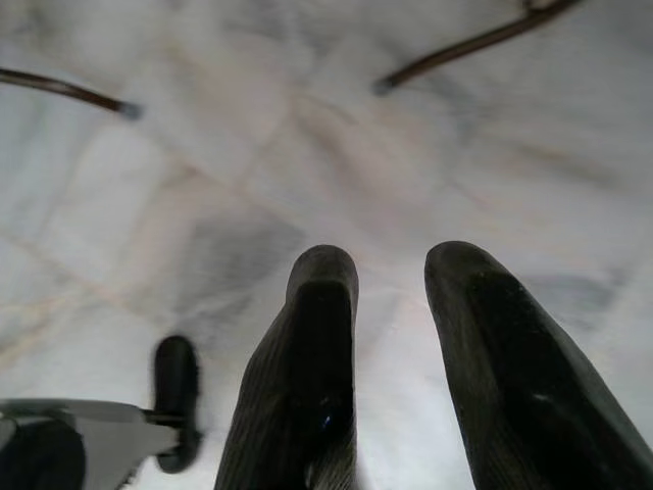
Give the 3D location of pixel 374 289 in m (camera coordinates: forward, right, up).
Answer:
(0.643, 0.075, -0.077)

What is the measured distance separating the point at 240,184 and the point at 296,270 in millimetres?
613

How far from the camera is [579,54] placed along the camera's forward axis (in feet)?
2.677

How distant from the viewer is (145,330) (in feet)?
2.068

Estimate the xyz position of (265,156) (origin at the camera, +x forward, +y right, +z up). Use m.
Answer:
(0.695, -0.103, 0.142)

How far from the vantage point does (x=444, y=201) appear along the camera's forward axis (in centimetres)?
66.9

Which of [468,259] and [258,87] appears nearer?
[468,259]

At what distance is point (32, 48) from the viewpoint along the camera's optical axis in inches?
31.79

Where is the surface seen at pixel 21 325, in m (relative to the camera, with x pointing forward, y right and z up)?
(0.636, -0.474, -0.132)

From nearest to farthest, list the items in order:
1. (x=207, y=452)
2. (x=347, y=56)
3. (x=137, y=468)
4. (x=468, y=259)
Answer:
(x=468, y=259), (x=137, y=468), (x=207, y=452), (x=347, y=56)

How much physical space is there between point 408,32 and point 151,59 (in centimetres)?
50.4

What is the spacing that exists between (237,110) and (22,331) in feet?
1.639

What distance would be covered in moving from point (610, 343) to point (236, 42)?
2.756 ft

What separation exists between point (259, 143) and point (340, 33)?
28.5 centimetres

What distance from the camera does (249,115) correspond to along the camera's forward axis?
2.418 ft

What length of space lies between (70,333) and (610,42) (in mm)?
1130

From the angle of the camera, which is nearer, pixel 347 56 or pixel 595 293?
pixel 595 293

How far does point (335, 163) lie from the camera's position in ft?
2.238

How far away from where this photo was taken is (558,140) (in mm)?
769

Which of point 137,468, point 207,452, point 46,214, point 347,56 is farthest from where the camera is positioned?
point 347,56

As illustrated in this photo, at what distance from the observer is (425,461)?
0.599 metres

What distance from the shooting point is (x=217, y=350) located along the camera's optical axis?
628mm

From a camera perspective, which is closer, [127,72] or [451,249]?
[451,249]
